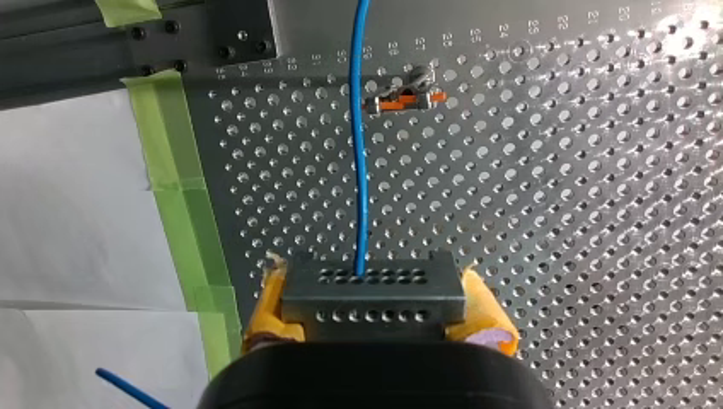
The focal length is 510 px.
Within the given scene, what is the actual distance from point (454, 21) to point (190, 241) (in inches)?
11.47

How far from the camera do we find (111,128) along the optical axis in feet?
1.456

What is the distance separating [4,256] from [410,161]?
0.421m

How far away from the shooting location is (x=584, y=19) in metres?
0.358

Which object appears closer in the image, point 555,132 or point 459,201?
point 555,132

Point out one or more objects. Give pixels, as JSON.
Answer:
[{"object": "blue cable", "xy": [360, 154]}, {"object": "grey connector block", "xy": [372, 299]}]

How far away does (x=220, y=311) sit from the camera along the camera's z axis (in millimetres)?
484

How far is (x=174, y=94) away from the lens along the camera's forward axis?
0.424 metres

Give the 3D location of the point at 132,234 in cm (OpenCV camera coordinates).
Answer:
(-21.3, 1.4, 47.4)

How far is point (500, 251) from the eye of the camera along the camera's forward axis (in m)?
0.421

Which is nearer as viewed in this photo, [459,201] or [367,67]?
[367,67]

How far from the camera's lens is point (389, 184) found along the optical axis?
1.386ft

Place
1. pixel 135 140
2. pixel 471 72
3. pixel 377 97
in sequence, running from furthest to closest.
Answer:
pixel 135 140, pixel 471 72, pixel 377 97

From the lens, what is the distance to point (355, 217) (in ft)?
1.419

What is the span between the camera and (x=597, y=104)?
1.228ft

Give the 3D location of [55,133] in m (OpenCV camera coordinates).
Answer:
(-0.272, -0.075, 0.455)

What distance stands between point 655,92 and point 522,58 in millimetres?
96

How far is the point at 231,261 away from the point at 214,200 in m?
0.058
